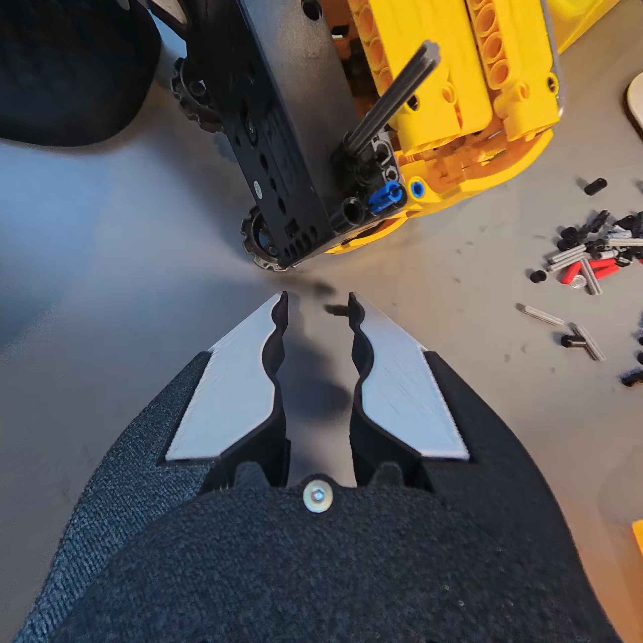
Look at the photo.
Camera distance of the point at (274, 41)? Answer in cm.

7.3 centimeters

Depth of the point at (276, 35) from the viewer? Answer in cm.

7.3 centimeters

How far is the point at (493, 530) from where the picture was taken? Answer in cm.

4.7 centimeters

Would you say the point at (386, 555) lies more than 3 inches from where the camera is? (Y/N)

N

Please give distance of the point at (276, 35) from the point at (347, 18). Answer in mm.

38 millimeters

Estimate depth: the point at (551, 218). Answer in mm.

178 millimeters

